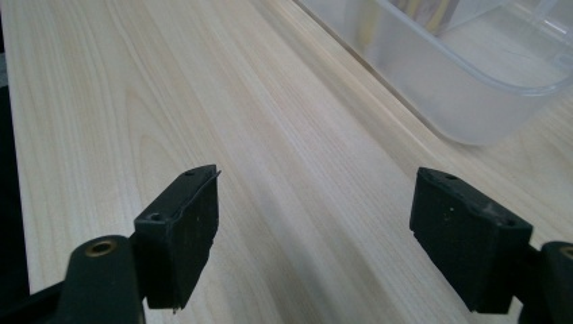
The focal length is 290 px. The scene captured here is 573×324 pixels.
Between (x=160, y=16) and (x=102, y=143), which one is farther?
(x=160, y=16)

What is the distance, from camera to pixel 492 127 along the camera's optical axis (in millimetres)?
134

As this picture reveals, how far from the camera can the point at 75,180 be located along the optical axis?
16.2cm

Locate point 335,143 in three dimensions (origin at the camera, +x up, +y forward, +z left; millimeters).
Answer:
(10, 165, -28)

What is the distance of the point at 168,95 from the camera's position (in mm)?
191

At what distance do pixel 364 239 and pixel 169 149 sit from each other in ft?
0.38

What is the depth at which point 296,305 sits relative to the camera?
12.4 cm

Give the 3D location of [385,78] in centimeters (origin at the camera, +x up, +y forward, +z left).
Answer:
(5.0, 17.5, -5.9)

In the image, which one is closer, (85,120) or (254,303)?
(254,303)

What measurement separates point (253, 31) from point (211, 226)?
6.88 inches

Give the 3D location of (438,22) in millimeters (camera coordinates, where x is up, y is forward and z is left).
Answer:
(91, 189, -99)

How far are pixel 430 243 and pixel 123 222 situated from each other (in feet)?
0.46

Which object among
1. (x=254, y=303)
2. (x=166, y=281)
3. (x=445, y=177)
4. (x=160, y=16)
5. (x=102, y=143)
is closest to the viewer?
(x=166, y=281)

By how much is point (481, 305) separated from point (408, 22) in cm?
11.7

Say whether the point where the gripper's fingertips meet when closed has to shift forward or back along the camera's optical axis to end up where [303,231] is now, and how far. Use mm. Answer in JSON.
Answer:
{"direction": "forward", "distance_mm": 28}

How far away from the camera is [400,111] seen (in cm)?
17.4

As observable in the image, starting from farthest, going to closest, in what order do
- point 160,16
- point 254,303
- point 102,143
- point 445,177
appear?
point 160,16 > point 102,143 > point 254,303 > point 445,177

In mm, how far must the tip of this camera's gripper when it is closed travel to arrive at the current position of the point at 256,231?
46

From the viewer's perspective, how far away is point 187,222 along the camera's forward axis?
0.236 feet

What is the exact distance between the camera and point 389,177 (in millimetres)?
153

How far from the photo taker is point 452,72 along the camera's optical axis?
4.96 inches

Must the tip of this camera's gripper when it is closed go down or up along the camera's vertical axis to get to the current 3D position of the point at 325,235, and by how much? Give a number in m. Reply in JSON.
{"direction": "down", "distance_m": 0.028}

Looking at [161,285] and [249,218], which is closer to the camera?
[161,285]

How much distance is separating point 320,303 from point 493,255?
0.255 ft

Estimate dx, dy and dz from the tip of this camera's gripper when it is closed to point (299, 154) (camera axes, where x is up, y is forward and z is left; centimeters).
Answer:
(1.1, 5.0, 0.2)

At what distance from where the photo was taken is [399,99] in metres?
0.18

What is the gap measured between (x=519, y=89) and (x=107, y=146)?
205 millimetres
